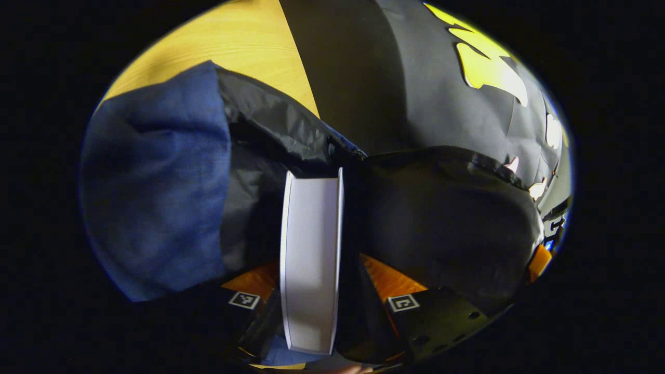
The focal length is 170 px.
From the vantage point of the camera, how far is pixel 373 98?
26.8 centimetres

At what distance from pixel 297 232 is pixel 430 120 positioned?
1.124 ft

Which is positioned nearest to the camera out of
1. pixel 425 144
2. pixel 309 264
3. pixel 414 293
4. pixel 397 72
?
pixel 414 293

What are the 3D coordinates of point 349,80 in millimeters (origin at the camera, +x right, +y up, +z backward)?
(34, 233, -244)

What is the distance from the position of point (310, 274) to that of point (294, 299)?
0.078 feet

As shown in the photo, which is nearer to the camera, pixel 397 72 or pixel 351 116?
pixel 397 72

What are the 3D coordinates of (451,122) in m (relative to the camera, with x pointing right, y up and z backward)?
(0.265, 0.167, -0.263)

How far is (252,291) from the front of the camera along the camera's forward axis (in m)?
0.070

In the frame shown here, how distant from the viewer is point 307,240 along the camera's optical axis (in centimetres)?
9.7

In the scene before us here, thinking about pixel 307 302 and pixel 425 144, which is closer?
pixel 307 302

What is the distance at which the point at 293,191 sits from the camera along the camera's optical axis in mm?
108

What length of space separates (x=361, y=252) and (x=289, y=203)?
0.078 m

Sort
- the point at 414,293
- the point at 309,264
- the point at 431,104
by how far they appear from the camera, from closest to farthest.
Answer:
the point at 414,293
the point at 309,264
the point at 431,104

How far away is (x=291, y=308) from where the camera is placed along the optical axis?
7.6 cm

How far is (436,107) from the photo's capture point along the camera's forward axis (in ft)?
0.823

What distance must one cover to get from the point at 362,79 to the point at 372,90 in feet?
0.107

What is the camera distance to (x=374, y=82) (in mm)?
238

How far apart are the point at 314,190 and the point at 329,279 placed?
0.066 m

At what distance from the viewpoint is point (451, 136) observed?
278mm

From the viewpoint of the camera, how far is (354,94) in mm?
270

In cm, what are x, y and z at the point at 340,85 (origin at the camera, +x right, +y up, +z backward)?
(1.6, 22.7, -25.9)

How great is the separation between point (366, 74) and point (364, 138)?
0.557 feet

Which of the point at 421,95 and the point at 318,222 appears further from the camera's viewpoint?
the point at 421,95
